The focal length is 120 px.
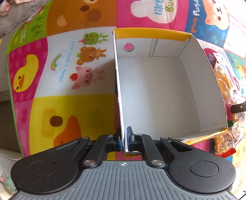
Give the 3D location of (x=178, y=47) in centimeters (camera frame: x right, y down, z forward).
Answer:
(11.1, -10.9, 19.5)

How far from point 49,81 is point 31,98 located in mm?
68

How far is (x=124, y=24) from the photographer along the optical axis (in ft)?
0.827

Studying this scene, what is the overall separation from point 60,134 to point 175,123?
0.690ft

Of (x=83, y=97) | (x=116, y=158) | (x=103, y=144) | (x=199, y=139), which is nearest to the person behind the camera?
(x=103, y=144)

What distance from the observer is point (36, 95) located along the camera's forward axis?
0.219m

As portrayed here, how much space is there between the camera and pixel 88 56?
0.800 feet

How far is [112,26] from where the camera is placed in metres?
0.254

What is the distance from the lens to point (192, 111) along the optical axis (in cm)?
19.1

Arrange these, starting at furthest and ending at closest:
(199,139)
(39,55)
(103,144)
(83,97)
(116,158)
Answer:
(39,55) > (83,97) > (116,158) > (199,139) > (103,144)

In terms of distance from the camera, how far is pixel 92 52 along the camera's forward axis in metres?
0.247

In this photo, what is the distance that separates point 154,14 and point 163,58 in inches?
5.43

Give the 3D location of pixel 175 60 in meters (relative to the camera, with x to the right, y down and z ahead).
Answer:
(0.112, -0.089, 0.221)

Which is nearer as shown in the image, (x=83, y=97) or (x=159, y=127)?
(x=159, y=127)

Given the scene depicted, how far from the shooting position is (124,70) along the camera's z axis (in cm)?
21.5

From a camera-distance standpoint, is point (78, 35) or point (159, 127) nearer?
point (159, 127)

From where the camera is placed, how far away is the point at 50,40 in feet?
0.810

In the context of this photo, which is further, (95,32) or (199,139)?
(95,32)

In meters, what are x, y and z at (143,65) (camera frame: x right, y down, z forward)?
(0.040, -0.072, 0.220)

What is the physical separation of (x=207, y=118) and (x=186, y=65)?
0.372 ft

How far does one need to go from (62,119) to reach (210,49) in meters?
0.456

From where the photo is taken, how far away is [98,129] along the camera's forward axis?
7.59 inches

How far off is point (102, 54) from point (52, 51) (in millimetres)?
156
